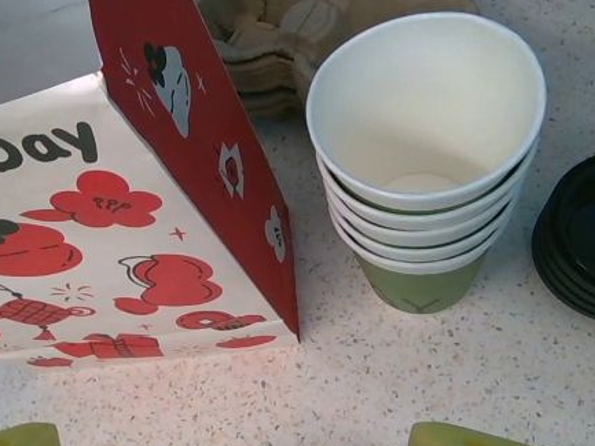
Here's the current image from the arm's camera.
<question>How wide is the cup at column 425, row 106 where the fingers would close on it?</question>
<answer>8.5 centimetres</answer>
<question>Tell me the distance from the camera to the paper bag at column 95, row 216.</question>
<answer>20.7 centimetres</answer>
